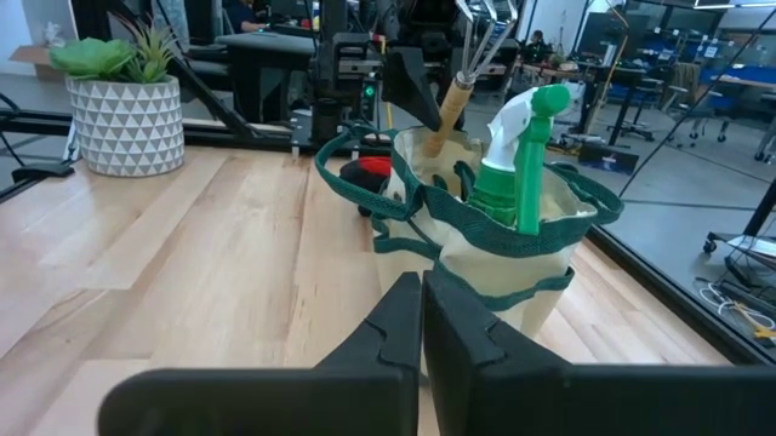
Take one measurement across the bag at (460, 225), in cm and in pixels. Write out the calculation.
Physical span ≈ 17.2 cm
Edge pixels: (323, 177), (569, 263)
Span in pixels = √((569 − 323)² + (263 − 177)²) = 261 px
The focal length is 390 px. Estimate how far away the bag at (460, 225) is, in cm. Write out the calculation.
Distance from the camera = focal length × physical span / span in pixels = 390 × 17.2 / 261 = 25.7 cm
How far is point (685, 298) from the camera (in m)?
0.41
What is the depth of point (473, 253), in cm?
21.8
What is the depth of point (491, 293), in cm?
22.7
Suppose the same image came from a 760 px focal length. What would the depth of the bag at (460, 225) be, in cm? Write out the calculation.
Distance from the camera = focal length × physical span / span in pixels = 760 × 17.2 / 261 = 50.1 cm
